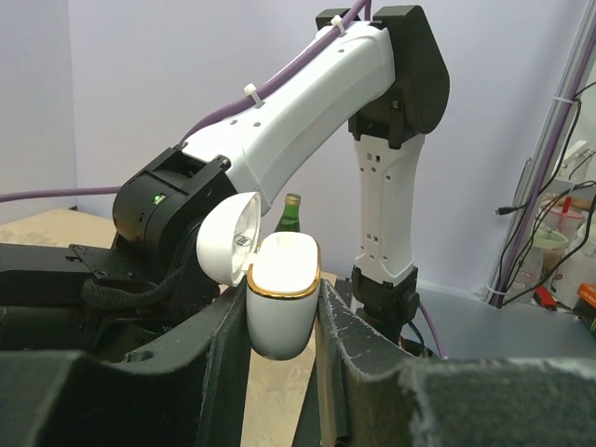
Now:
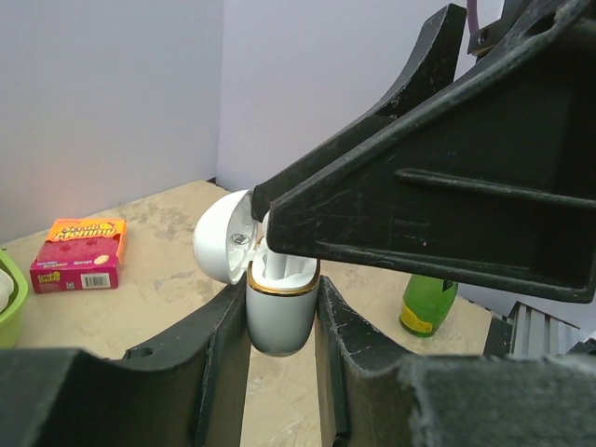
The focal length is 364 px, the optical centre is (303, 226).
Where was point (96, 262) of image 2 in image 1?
out of view
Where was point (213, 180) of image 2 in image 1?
[74, 207]
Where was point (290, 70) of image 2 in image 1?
[143, 98]
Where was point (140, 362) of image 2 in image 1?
on the gripper
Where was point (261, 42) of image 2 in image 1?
[112, 74]
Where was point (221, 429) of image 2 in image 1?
on the gripper
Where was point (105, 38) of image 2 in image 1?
out of view
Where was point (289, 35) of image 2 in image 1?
[139, 68]
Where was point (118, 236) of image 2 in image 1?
out of view
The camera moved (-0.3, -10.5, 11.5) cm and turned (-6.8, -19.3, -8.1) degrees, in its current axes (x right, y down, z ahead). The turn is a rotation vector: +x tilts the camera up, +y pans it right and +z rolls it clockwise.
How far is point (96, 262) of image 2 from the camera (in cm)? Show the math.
Match in image 1: out of view, so can't triangulate
Depth ≈ 51.0 cm
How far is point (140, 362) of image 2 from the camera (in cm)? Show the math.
Match in image 1: it moves with the camera, so can't triangulate
Depth ≈ 6.2 cm
